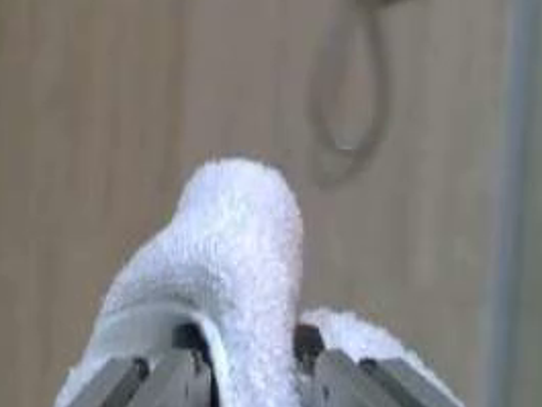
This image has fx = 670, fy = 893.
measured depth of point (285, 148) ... 39.0 in.
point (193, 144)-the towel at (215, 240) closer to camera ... The towel at (215, 240).
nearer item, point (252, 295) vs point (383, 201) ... Point (252, 295).
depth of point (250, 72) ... 40.4 in.
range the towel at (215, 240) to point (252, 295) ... 0.8 in.
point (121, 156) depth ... 40.6 in.
